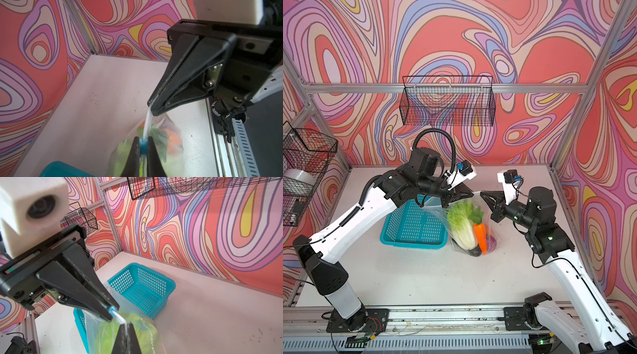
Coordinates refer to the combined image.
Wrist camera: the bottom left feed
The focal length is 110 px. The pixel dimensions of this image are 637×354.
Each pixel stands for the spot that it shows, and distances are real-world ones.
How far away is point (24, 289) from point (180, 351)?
422 millimetres

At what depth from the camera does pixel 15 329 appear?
530 mm

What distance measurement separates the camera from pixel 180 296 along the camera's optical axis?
20.47 inches

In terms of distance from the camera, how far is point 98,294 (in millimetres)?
117

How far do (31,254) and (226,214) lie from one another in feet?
1.856

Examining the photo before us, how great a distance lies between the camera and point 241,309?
43.9cm

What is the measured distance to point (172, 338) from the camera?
15.79 inches

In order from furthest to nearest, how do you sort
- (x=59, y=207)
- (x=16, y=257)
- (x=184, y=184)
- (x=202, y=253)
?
(x=202, y=253), (x=184, y=184), (x=16, y=257), (x=59, y=207)

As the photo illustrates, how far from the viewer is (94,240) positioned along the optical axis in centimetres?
80.3

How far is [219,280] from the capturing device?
1.801ft

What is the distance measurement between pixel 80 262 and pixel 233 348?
0.463 metres

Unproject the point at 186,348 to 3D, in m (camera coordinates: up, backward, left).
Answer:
(-0.239, -0.373, -0.136)

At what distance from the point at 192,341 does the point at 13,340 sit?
59.4 centimetres

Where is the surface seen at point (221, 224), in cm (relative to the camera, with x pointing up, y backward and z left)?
(14.5, -47.8, -30.0)

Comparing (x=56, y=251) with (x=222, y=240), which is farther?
(x=222, y=240)

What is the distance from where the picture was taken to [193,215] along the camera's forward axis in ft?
1.702
